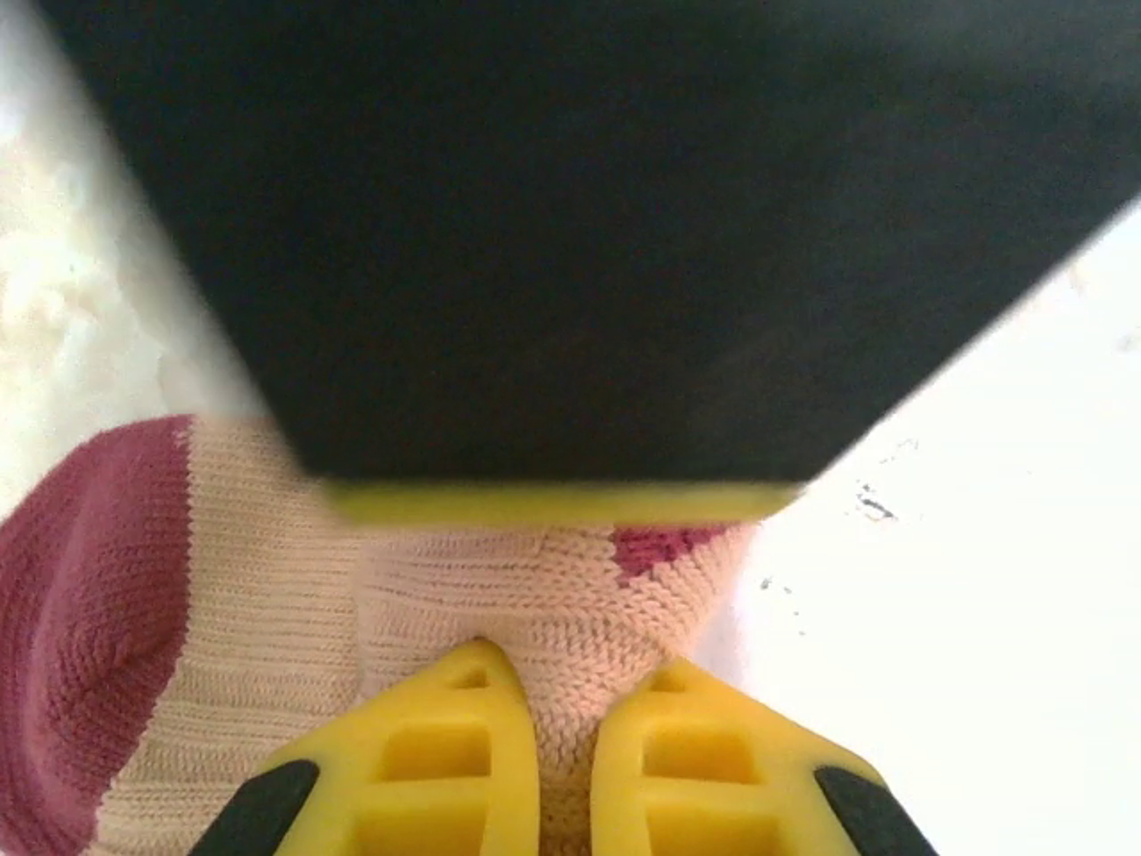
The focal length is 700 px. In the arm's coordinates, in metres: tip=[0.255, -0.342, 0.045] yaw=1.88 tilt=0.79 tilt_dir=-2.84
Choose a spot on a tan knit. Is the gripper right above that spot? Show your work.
Tan knit: at (535, 607)
Going straight down, the gripper lands at: (563, 686)
Error right in the picture ≈ -0.004 m
Error up in the picture ≈ 0.010 m
Picture right, in the arm's axes = (cos(yaw), sin(yaw)) = (cos(1.88), sin(1.88)) = (-0.304, 0.953)
Picture up, in the arm's axes = (-sin(yaw), cos(yaw)) = (-0.953, -0.304)
Move = error right × picture right + error up × picture up = -0.004 × (-0.304, 0.953) + 0.010 × (-0.953, -0.304) = (-0.008, -0.007) m
Goal = tip + move = (0.255, -0.342) + (-0.008, -0.007) = (0.247, -0.349) m
Distance to move = √((-0.008)² + (-0.007)²) = 0.011 m
Lined up (within 0.02 m)? 0.011 < 0.02, so yes
